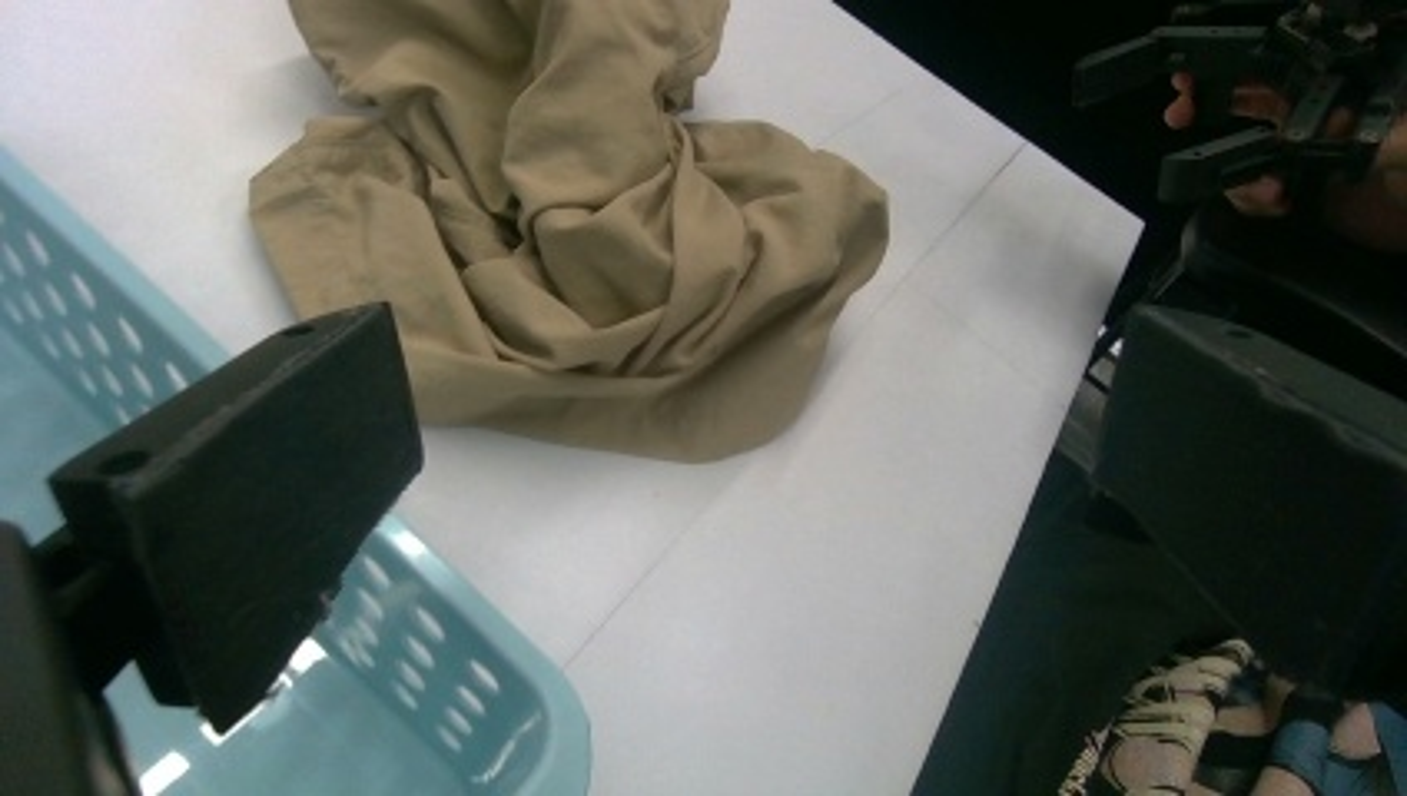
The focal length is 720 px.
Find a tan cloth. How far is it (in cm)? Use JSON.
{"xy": [618, 257], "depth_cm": 22.5}
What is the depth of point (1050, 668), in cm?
27.6
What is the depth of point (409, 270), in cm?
23.4
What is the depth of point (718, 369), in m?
0.267
